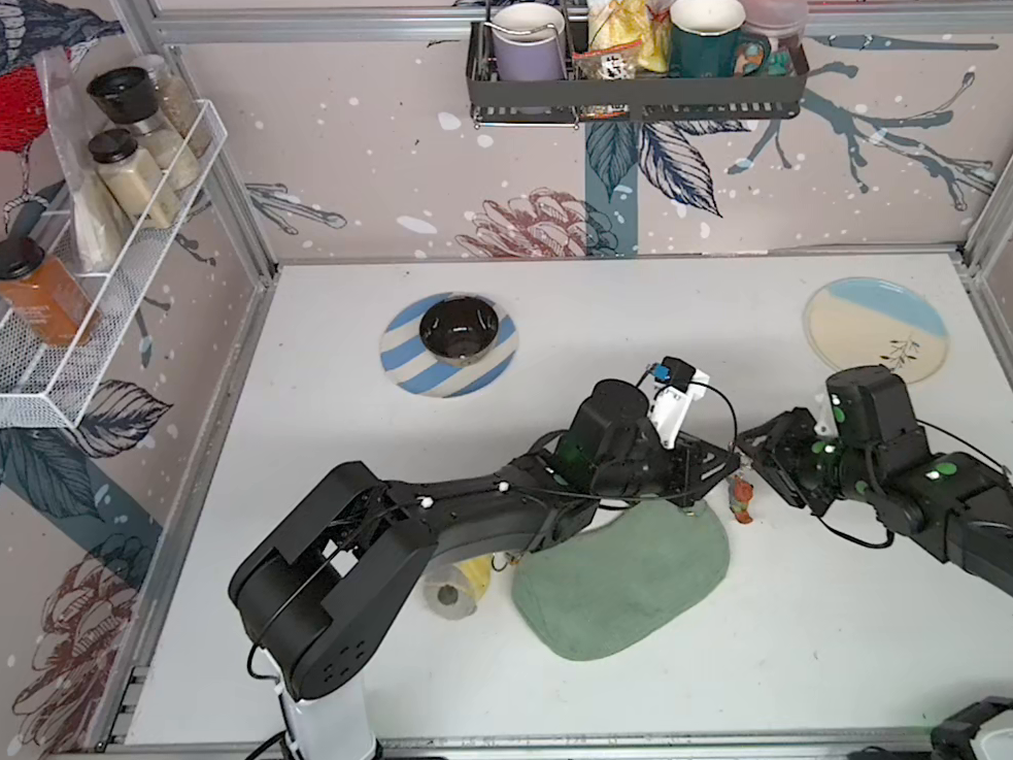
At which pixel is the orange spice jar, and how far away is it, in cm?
(28, 276), 65.9 cm
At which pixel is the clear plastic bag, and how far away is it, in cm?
(69, 89), 74.5 cm
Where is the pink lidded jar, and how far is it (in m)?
(775, 14), 0.859 m
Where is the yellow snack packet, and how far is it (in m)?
(634, 18), 0.848 m
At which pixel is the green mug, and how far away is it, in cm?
(709, 34), 81.0 cm
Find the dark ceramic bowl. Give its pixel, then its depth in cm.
(459, 328), 109.2 cm
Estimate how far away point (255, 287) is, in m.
1.27
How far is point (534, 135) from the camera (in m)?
1.13
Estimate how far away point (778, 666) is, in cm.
82.8
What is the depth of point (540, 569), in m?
0.87
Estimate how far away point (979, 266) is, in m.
1.26
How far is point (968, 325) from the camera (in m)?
1.15
